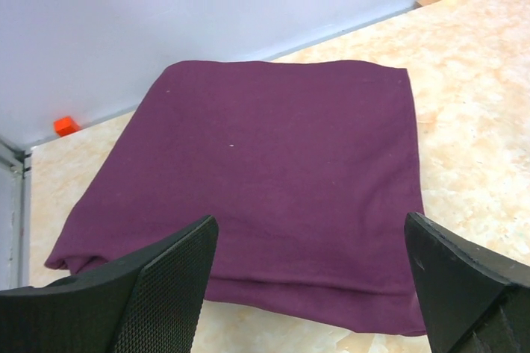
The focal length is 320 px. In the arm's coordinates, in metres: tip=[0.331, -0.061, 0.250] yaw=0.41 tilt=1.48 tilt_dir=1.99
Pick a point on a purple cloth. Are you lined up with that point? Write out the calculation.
Purple cloth: at (271, 145)
Spot straight below the gripper: (329, 305)
Offset right in the image: about -0.066 m
Offset up in the image: about 0.189 m
Image right, in the arm's axes = (cos(yaw), sin(yaw)) = (cos(0.41), sin(0.41)) = (0.917, 0.399)
Image up, in the arm's axes = (-sin(yaw), cos(yaw)) = (-0.399, 0.917)
Move = offset right * image right + offset up * image up = -0.066 * (0.917, 0.399) + 0.189 * (-0.399, 0.917) = (-0.136, 0.147) m
Target = tip + move = (0.331, -0.061) + (-0.136, 0.147) = (0.195, 0.086) m
Length of the move = sqrt((-0.136)^2 + 0.147^2) = 0.200 m
Lined up (within 0.02 m)? 0.200 >= 0.02, so no
